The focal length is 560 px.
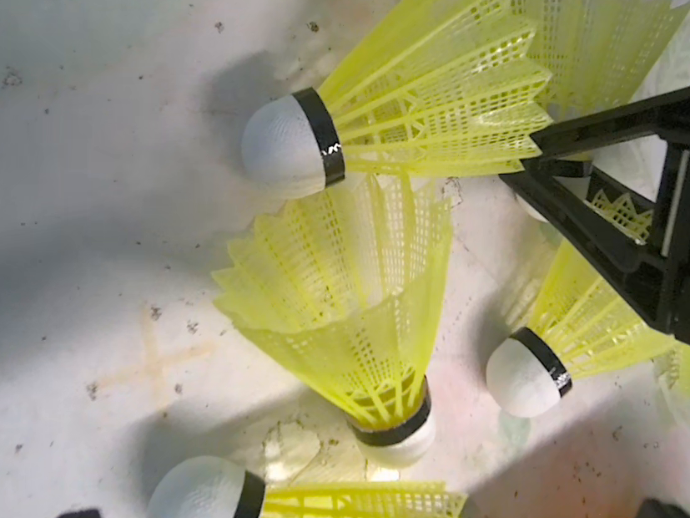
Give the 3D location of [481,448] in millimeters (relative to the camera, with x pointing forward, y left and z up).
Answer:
(215, -51, -65)

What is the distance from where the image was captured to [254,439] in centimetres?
17.1

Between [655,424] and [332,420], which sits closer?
[332,420]

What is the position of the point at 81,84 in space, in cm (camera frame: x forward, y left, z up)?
(14.0, 6.6, 4.1)

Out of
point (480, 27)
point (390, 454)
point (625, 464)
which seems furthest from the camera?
point (625, 464)

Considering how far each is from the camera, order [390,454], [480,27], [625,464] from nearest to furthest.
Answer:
[480,27] → [390,454] → [625,464]

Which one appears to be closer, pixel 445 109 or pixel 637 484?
pixel 445 109

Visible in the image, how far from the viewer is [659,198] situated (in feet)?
0.461

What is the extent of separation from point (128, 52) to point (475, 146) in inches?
3.80

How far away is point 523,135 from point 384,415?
0.083 metres

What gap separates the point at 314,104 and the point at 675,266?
9.7cm

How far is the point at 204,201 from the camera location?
0.518 ft

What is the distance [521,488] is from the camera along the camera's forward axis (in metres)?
0.227

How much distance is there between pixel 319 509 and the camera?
0.499ft

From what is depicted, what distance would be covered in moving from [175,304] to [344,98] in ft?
0.227

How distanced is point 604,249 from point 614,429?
0.131m

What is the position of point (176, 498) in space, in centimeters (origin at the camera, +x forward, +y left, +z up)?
(14.4, 4.0, -5.3)

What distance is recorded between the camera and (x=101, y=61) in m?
0.142

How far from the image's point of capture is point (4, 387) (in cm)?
13.9

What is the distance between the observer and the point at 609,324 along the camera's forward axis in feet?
0.647

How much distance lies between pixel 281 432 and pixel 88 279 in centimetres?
6.9

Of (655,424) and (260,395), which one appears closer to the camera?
(260,395)

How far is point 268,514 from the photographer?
15.1cm
